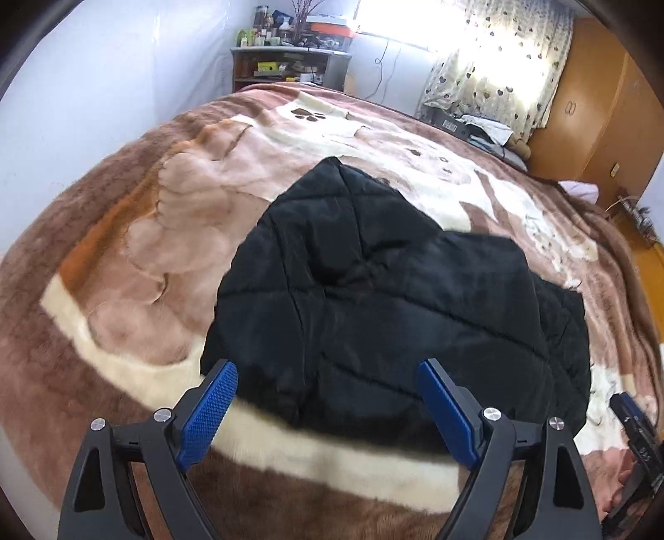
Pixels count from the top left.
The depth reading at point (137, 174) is 31.1 centimeters.
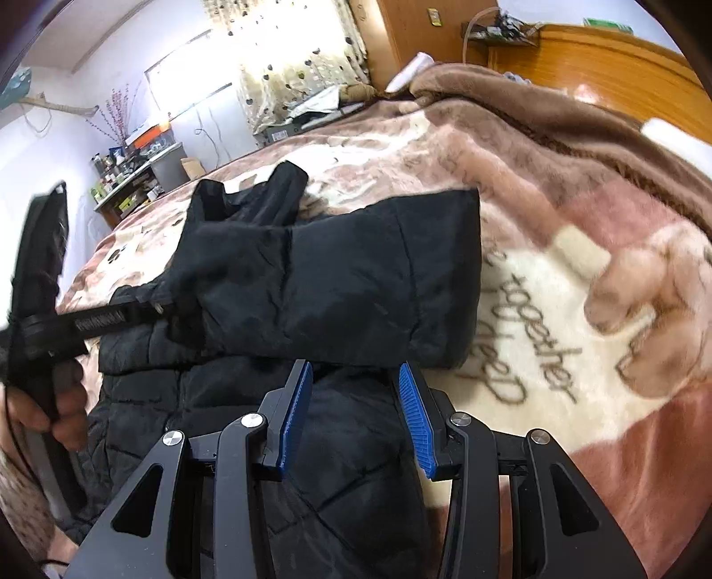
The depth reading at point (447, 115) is 48.2 centimeters.
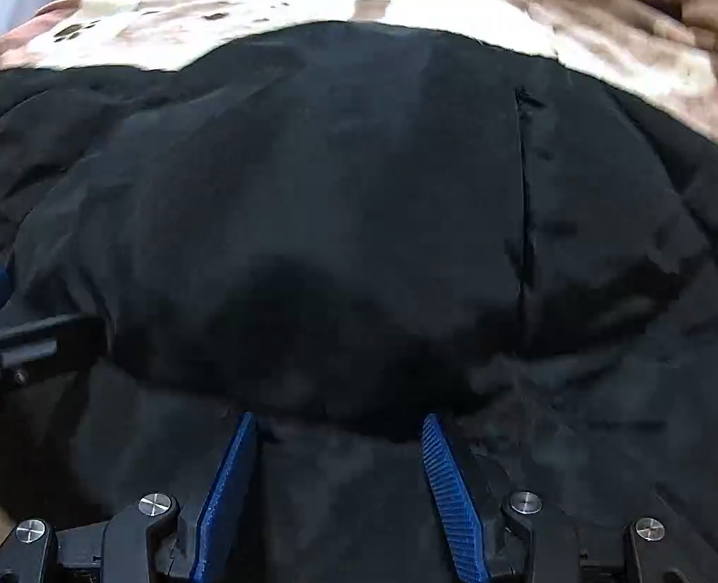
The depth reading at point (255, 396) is 11.9 centimeters.
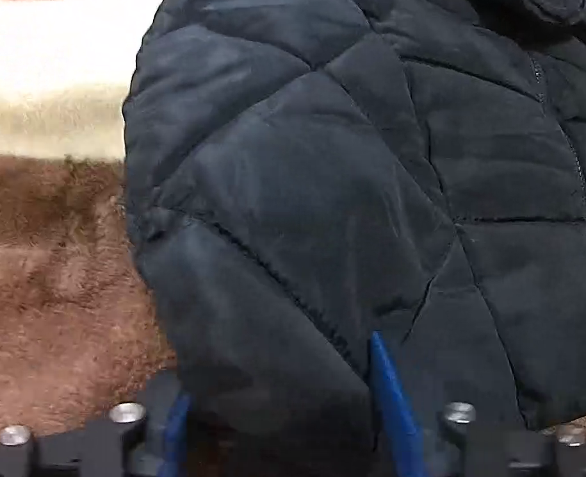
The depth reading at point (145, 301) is 13.4 centimeters.
